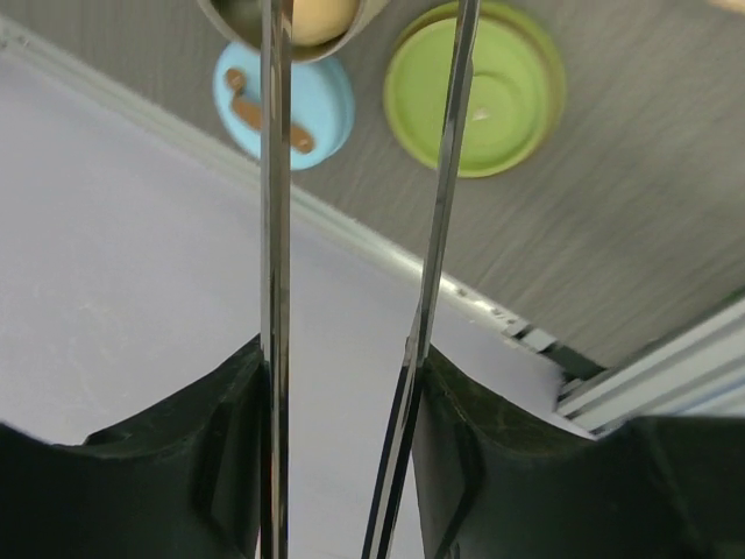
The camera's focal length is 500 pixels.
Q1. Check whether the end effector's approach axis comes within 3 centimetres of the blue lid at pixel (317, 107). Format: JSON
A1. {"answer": false}

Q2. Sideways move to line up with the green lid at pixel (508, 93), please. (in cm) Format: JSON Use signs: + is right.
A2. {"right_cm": 10.0}

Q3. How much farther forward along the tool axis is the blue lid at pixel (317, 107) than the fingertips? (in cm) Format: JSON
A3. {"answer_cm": 24.2}

